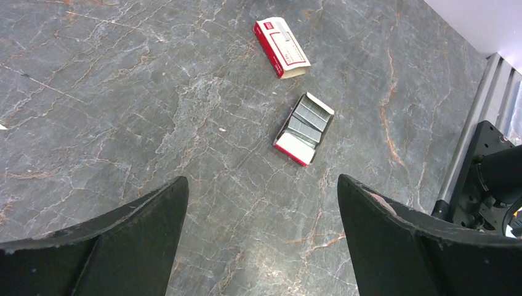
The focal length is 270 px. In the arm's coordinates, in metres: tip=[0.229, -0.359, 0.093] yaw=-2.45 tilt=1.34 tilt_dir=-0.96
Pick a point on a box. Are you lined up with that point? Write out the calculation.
Box: pixel (290, 63)
Going straight down, the gripper lands at: (231, 211)
Gap right in the image ≈ 0.052 m
Gap up in the image ≈ 0.152 m
Image right, in the arm's axes = (cos(yaw), sin(yaw)) = (cos(-2.45), sin(-2.45)) = (-0.770, -0.638)
Image up, in the arm's axes = (-sin(yaw), cos(yaw)) = (0.638, -0.770)
Move = gap right × image right + gap up × image up = 0.052 × (-0.770, -0.638) + 0.152 × (0.638, -0.770) = (0.057, -0.150) m
Target = tip + move = (0.229, -0.359) + (0.057, -0.150) = (0.286, -0.509) m
Length of the move = √(0.057² + (-0.150)²) = 0.160 m
Lined up (within 0.02 m)? 0.160 ≥ 0.02, so no
